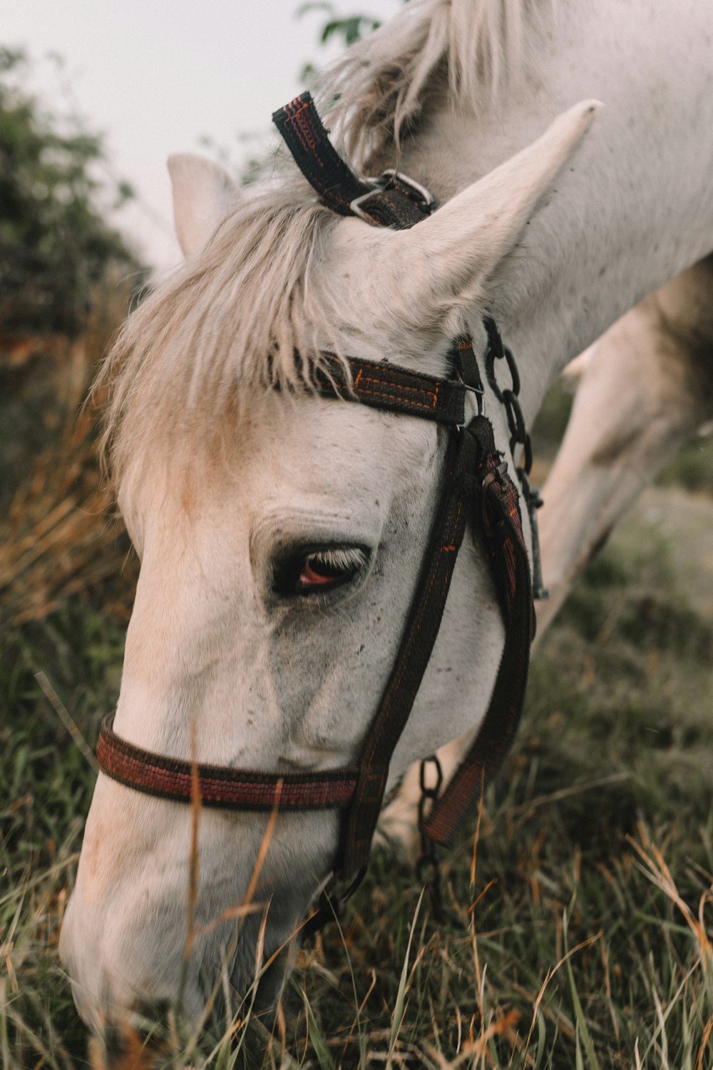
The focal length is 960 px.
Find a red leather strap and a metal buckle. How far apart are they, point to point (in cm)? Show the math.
Red leather strap: at (220, 780), depth ≈ 58.9 cm
Metal buckle: at (385, 185), depth ≈ 69.8 cm
Offset in the image plane ≈ 42.0 cm
Depth offset = 69.8 - 58.9 = 10.9 cm
Distance = sqrt(offset in the image plane^2 + depth offset^2) = sqrt(42.0^2 + 10.9^2) = 43.4 cm
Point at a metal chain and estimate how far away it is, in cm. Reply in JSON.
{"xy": [517, 441], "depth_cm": 71.8}
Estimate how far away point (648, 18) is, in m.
0.770
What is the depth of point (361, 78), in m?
0.724
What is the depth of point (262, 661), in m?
0.596
